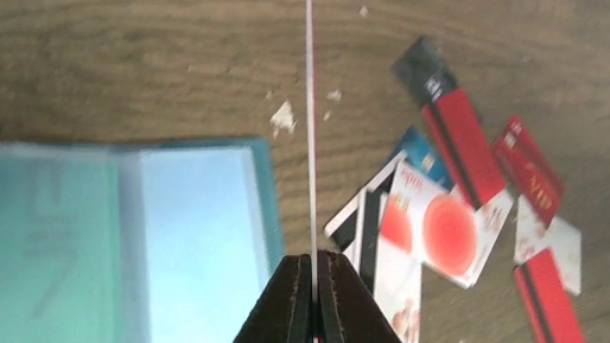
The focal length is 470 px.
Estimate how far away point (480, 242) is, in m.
0.33
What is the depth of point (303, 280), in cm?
7.9
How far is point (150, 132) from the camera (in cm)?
22.8
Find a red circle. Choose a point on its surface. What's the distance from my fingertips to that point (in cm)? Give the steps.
Where the fingertips would meet: pixel (315, 281), depth ≈ 9.5 cm
Red circle: pixel (448, 232), depth ≈ 31.6 cm
Forward = object depth − fingertip depth = 31.6 − 9.5 = 22.1 cm
Right of the fingertips ≈ 9.2 cm
Down from the fingertips ≈ 4.7 cm
Total distance = √(forward² + right² + down²) = √(22.1² + 9.2² + 4.7²) = 24.4 cm
